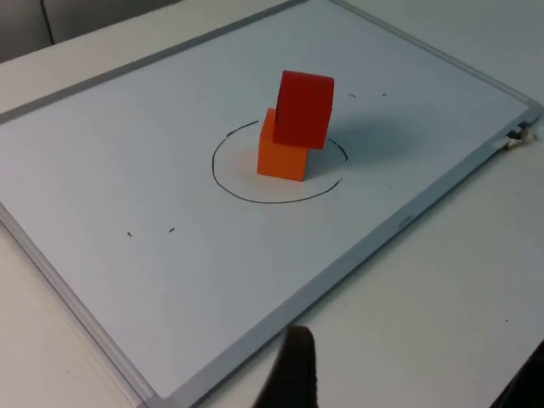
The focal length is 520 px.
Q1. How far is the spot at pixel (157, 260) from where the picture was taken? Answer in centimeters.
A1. 46.6 centimeters

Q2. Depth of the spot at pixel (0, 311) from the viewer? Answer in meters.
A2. 0.429 meters

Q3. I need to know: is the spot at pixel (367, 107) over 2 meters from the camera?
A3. no

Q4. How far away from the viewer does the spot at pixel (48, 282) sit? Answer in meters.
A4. 0.447 meters

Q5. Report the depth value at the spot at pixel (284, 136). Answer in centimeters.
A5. 49.8 centimeters

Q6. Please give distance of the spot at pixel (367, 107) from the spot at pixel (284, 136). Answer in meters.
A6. 0.181 meters

